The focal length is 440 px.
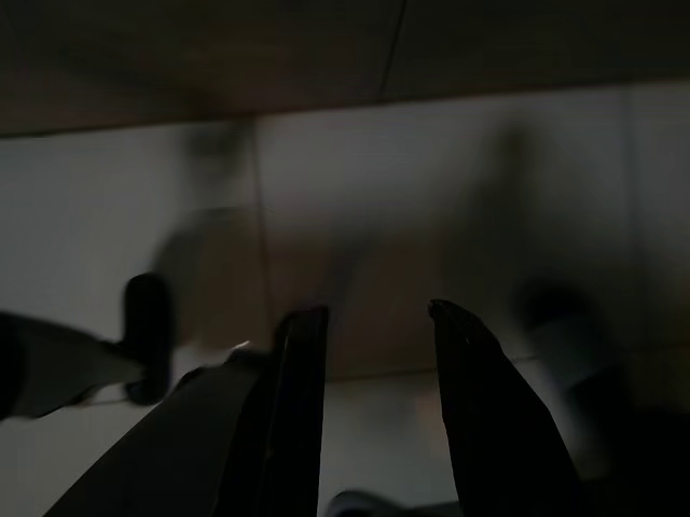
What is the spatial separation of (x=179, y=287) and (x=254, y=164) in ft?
0.69

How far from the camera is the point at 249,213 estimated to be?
25.06 inches

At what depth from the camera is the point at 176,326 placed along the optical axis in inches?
24.90

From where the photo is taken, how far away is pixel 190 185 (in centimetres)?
63.7

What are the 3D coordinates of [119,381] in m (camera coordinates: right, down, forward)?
(-0.255, 0.148, 0.479)

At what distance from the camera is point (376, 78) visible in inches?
20.38

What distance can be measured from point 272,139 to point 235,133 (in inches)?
2.32

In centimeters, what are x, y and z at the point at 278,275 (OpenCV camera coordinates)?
(-10.1, 3.8, 63.7)

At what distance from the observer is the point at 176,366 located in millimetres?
630

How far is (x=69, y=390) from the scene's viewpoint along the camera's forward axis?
1.310ft

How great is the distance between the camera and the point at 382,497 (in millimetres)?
618

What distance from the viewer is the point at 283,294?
2.088 ft

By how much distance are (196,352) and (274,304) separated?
0.13 meters

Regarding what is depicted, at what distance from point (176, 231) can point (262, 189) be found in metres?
0.14

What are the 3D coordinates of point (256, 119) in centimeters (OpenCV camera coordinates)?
(-13.5, -19.1, 63.6)

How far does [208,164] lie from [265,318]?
24.2cm

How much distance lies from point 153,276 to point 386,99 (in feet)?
1.38

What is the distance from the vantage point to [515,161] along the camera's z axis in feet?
2.06
